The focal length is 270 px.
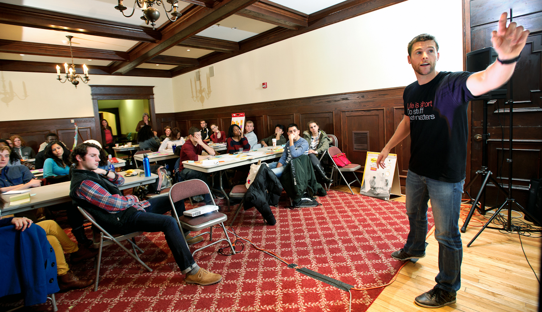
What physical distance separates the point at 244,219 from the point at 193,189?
1.16 meters

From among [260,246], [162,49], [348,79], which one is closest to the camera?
[260,246]

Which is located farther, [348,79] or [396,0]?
[348,79]

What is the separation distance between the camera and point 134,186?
3.16 m

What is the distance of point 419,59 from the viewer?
187cm

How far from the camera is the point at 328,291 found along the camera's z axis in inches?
87.4

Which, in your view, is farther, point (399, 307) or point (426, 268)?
point (426, 268)

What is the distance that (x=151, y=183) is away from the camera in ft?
13.0

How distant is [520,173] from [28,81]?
11698 millimetres

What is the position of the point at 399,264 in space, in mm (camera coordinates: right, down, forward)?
(1202, 1018, 2533)

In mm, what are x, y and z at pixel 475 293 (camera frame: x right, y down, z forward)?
(1568, 1057, 2070)

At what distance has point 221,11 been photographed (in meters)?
4.53

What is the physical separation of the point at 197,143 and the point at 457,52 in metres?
4.34

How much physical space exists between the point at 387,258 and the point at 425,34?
6.58ft

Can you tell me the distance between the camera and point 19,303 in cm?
238

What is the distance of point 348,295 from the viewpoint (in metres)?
2.15

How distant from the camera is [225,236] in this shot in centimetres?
342

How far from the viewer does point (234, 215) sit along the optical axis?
4098mm

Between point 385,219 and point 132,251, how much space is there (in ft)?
10.6

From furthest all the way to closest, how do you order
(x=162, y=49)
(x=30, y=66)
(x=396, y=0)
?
(x=30, y=66) > (x=162, y=49) > (x=396, y=0)

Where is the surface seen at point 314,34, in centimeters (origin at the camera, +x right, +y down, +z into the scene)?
(91, -255, 567)

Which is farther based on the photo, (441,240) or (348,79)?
(348,79)

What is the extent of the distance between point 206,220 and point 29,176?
3.05 meters
